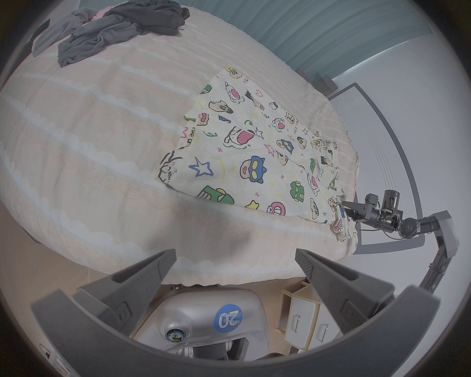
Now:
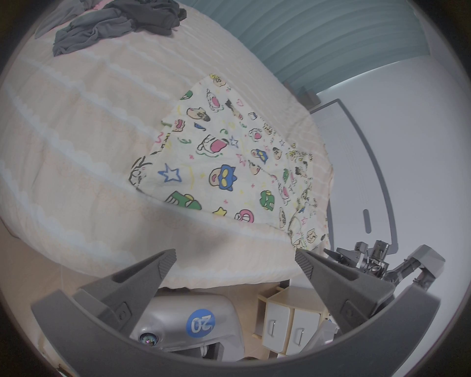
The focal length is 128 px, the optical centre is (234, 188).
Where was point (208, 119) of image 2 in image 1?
[231, 111]
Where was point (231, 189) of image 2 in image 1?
[261, 181]
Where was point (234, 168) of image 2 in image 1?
[263, 159]
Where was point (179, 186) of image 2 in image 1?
[210, 180]
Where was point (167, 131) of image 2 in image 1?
[191, 126]
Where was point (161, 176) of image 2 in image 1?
[192, 171]
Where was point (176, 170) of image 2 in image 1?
[207, 163]
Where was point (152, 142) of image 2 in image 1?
[178, 138]
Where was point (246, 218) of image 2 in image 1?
[278, 211]
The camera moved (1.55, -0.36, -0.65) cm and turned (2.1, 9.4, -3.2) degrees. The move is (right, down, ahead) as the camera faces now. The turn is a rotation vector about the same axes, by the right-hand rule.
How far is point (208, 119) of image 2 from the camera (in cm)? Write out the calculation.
Same point in image 1: (231, 111)
Lens distortion: too large to triangulate
Depth by eye ≈ 21.2 cm
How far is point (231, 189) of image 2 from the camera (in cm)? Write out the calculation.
Same point in image 1: (261, 181)
Lens distortion: small
Corrected for the turn = (261, 181) rotated by (-2.1, -9.4, 3.2) degrees = (240, 187)
Disparity in x = 240 − 231 = 9 px, too small to triangulate
Depth by eye ≈ 21.0 cm
